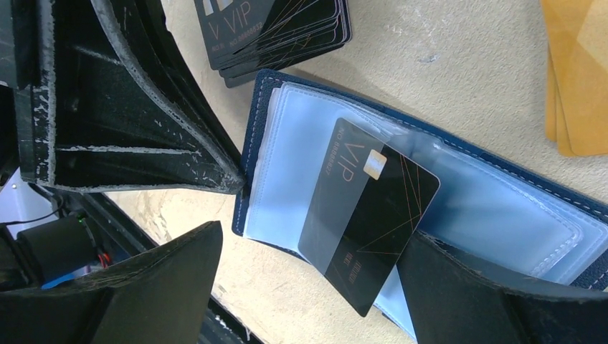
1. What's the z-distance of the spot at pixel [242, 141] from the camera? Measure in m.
about 0.199 metres
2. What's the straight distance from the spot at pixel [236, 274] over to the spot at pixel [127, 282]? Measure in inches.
about 7.2 inches
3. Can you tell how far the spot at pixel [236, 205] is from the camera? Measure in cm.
about 17.4 centimetres
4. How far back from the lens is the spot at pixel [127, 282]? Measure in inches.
about 2.9 inches
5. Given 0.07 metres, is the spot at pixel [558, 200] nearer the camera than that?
no
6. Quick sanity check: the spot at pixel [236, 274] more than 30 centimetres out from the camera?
no
